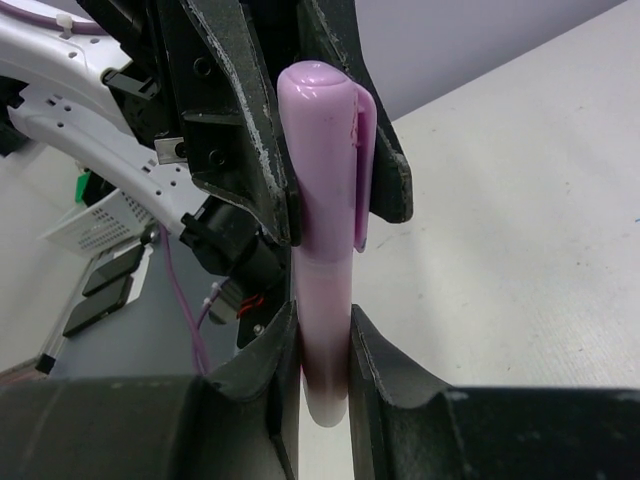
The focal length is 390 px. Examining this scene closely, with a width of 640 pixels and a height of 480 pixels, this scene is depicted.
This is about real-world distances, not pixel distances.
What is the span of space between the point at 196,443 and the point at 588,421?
1.29 inches

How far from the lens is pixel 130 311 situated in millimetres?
669

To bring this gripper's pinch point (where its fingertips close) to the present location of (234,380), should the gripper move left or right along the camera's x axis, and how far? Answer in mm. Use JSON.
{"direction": "left", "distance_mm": 17}

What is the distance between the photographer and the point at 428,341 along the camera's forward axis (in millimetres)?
366

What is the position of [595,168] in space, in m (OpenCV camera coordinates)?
(0.270, -0.079, 0.392)

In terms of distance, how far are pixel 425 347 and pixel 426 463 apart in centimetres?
34.4

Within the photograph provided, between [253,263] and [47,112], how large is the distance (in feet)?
0.834

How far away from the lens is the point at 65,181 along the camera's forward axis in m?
2.316

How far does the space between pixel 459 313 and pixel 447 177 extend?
7.78 inches

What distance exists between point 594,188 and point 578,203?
2.3 cm

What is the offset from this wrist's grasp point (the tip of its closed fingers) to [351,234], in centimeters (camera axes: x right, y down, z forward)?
(0.7, -2.1, -5.8)

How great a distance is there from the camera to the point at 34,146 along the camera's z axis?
2.412 meters

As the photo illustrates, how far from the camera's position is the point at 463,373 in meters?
0.331

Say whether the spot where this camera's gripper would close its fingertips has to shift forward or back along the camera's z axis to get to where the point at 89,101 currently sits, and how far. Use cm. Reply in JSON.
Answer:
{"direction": "forward", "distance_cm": 13.1}

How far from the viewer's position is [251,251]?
47.1 cm

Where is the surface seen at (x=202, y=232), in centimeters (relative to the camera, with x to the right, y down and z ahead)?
(-13.3, -1.5, 41.6)

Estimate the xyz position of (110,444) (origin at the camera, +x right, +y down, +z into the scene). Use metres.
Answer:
(-0.017, 0.016, 0.031)

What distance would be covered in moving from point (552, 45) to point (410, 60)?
20.2cm

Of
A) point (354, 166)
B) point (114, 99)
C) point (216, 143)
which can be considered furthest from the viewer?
point (114, 99)

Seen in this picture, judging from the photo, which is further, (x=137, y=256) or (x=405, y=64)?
(x=137, y=256)

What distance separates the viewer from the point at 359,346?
99mm

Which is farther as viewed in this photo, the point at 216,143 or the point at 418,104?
the point at 418,104

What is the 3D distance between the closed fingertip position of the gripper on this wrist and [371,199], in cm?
6.6

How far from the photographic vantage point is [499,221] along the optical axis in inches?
16.21

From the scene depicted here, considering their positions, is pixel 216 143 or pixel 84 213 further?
pixel 84 213

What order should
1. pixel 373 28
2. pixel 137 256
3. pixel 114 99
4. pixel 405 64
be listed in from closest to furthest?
pixel 114 99
pixel 373 28
pixel 405 64
pixel 137 256

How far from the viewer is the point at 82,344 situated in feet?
2.242
